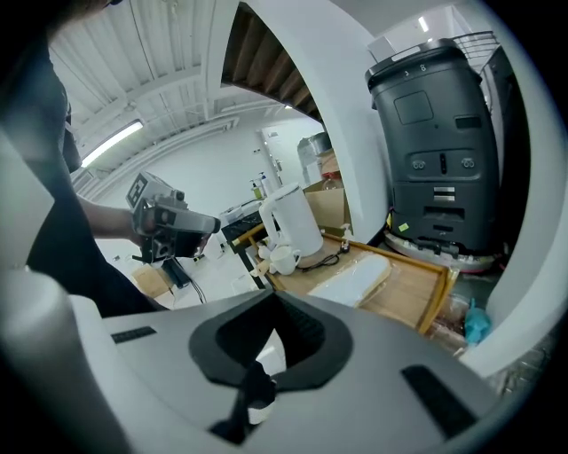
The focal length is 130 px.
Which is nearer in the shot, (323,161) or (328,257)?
(328,257)

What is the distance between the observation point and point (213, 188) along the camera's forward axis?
9.151 feet

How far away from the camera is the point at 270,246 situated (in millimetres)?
604

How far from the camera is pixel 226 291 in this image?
1.483 meters

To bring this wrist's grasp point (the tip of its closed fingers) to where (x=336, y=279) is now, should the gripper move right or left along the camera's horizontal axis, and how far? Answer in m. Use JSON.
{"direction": "right", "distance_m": 0.153}

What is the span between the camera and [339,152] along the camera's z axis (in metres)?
0.634

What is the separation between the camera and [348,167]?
2.105 feet

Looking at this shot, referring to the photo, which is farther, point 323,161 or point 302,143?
point 302,143

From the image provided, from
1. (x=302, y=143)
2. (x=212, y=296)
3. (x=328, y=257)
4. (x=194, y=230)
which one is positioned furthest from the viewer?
(x=302, y=143)

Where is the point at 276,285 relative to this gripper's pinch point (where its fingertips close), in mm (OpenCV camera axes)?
(-1, 144, 325)

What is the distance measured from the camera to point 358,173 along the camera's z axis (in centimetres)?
64.9

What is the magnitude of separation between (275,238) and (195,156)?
10.584 feet

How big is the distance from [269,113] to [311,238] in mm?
3875

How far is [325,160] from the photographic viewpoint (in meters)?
1.268

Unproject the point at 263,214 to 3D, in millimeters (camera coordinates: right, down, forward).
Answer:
(-50, -40, 425)

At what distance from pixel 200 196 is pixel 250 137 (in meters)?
1.862

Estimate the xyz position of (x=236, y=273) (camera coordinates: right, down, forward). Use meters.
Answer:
(-0.588, 0.655, 1.771)

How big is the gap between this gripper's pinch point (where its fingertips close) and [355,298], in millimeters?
235

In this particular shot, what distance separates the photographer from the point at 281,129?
3.142 meters

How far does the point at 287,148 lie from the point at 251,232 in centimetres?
339.0

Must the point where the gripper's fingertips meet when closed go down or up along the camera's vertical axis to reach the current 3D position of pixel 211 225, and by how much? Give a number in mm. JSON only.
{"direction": "up", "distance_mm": 54}

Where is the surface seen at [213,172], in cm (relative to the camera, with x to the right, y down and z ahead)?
(-147.2, -122.5, 274.2)

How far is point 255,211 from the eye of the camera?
658mm

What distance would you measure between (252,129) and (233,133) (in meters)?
0.487

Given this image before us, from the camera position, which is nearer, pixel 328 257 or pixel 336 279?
pixel 336 279

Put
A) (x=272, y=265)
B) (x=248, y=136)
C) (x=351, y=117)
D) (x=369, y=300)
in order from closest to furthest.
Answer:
1. (x=369, y=300)
2. (x=272, y=265)
3. (x=351, y=117)
4. (x=248, y=136)

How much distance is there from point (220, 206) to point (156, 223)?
117.89 inches
